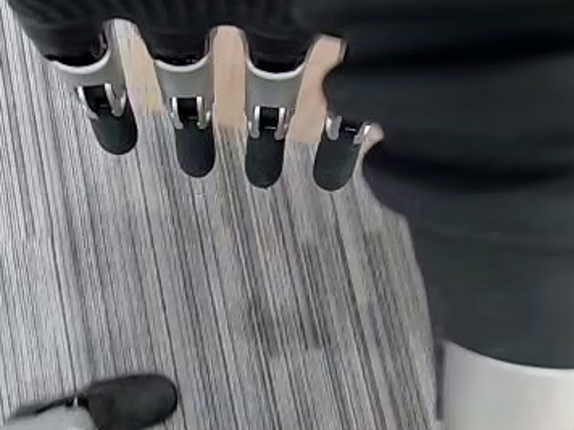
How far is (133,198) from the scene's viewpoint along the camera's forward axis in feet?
2.030

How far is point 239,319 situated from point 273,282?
67 mm

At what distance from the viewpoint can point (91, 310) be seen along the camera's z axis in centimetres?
56.1

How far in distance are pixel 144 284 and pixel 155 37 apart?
0.502m

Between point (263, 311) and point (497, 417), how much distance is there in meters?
0.571

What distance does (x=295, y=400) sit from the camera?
60.6 cm

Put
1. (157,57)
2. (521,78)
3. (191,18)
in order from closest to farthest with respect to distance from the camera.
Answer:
(521,78), (191,18), (157,57)

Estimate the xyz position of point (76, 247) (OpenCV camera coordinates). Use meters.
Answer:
(-0.250, 0.037, 0.579)

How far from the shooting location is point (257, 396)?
591 millimetres

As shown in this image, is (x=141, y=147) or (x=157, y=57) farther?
(x=141, y=147)

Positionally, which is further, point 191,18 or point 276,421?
point 276,421

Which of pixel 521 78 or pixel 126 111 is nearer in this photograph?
pixel 521 78

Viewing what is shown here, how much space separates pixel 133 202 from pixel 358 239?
30.3cm

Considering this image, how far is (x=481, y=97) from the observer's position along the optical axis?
0.169 ft

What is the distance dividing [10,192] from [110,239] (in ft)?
0.415

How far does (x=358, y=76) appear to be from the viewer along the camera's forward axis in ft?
0.201

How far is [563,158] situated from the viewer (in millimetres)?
51

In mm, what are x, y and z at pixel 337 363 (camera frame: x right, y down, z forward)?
(66, 191, 639)

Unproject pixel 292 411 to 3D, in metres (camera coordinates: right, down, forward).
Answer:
(0.009, 0.243, 0.600)

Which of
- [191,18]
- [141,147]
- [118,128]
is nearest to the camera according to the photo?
[191,18]

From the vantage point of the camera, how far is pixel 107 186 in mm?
614

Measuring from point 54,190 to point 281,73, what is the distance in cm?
52.1

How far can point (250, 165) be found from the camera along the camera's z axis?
0.199 m
